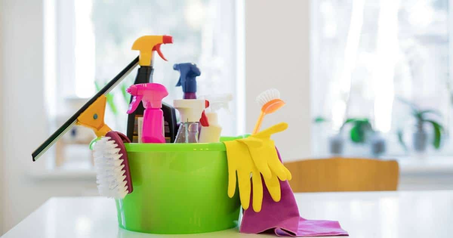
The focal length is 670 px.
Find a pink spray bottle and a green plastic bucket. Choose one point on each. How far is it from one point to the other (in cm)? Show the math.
Pink spray bottle: at (150, 109), depth ~ 128.8 cm
Green plastic bucket: at (178, 189), depth ~ 126.8 cm
Difference in the image plane ~ 16.2 cm
Depth difference = 128.8 - 126.8 = 2.0 cm
Total distance = sqrt(difference in the image plane**2 + depth difference**2) = sqrt(16.2**2 + 2.0**2) = 16.3 cm
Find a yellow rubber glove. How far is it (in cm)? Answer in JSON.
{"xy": [244, 173], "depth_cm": 129.6}
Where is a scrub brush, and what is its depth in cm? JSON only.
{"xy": [113, 166], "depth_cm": 123.9}
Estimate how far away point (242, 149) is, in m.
1.299
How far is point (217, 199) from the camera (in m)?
1.299
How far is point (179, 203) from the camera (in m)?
1.274
